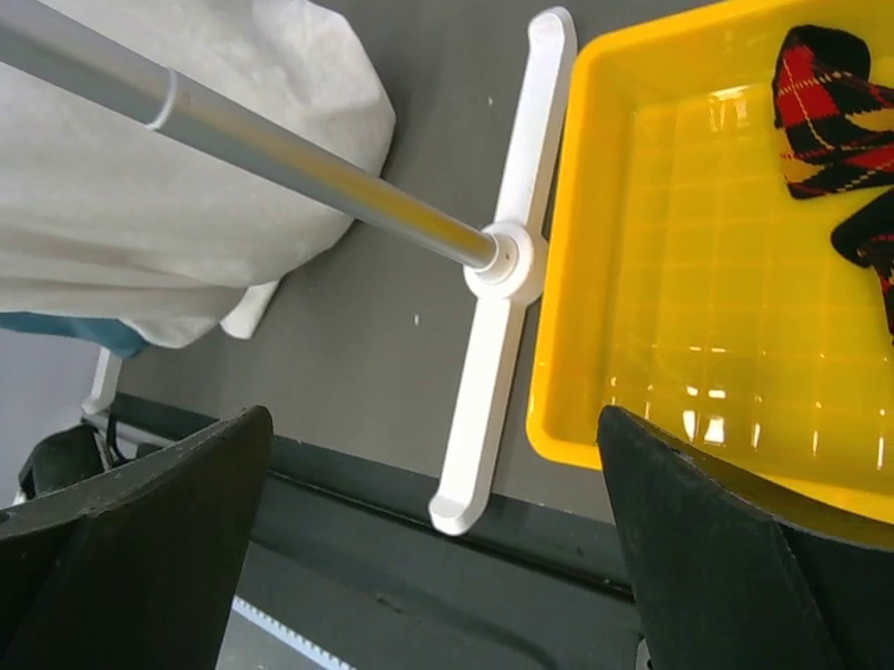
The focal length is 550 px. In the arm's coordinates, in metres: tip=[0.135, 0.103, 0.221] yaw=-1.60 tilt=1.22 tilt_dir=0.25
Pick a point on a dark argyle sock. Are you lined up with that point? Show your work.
Dark argyle sock: at (833, 115)
Where the gripper would land if lowered straight down: (656, 449)
Offset right in the image ~ 0.109 m
Offset up in the image ~ 0.143 m
Image right, in the arm's axes = (cos(yaw), sin(yaw)) = (cos(-1.60), sin(-1.60)) = (-0.029, -1.000)
Image up, in the arm's axes = (-sin(yaw), cos(yaw)) = (1.000, -0.029)
Move = offset right * image right + offset up * image up = 0.109 * (-0.029, -1.000) + 0.143 * (1.000, -0.029) = (0.140, -0.113) m
New position = tip + move = (0.135, 0.103) + (0.140, -0.113) = (0.275, -0.010) m
Distance to move = sqrt(0.140**2 + (-0.113)**2) = 0.180 m
Lined up (within 0.02 m)? 0.180 >= 0.02, so no
